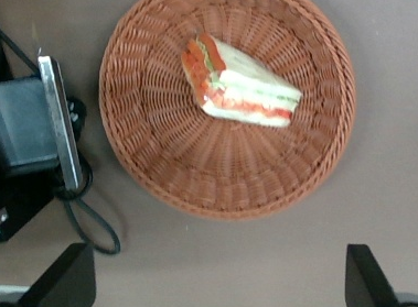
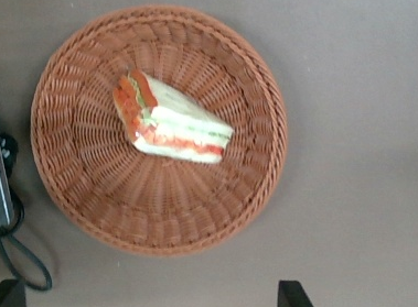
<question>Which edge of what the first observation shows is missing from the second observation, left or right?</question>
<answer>left</answer>
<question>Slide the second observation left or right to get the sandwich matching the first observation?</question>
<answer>right</answer>
